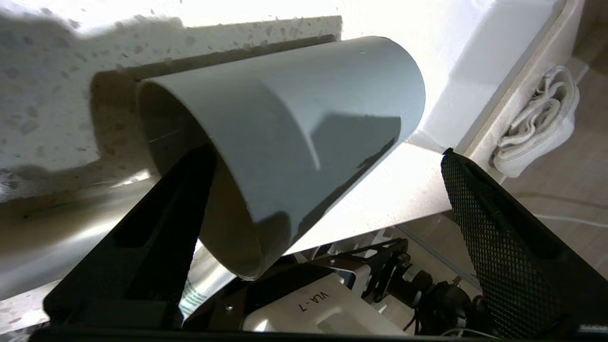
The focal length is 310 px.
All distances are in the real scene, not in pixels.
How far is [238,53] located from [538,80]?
72.9cm

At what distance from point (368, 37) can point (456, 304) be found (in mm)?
631

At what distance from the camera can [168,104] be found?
0.115 metres

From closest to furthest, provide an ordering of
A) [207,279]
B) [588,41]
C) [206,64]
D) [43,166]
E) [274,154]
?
[274,154] → [43,166] → [206,64] → [207,279] → [588,41]

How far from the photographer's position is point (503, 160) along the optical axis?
27.29 inches

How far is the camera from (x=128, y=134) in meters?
0.120

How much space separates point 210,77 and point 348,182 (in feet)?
0.198

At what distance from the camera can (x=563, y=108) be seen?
2.120ft

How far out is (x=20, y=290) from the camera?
0.115 m

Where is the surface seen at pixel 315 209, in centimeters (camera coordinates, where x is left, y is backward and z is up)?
(-0.4, -10.4, -1.1)

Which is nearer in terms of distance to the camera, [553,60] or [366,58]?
[366,58]

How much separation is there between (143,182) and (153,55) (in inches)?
2.14

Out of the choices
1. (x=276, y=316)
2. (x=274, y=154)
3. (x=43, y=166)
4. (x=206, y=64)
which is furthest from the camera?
(x=276, y=316)

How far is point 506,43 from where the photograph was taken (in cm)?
55.0

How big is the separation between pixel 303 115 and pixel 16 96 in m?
0.085

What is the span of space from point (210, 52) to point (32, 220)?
0.292 ft

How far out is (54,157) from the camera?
106 millimetres

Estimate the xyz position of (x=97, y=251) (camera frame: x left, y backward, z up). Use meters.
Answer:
(0.049, -0.072, -0.017)

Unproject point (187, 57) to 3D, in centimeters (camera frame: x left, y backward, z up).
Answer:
(4.5, -12.0, 4.7)

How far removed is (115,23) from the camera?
0.321 feet

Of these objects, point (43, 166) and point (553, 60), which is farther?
point (553, 60)

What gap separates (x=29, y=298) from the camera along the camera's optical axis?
130mm

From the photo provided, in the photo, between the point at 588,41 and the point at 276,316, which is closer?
the point at 276,316
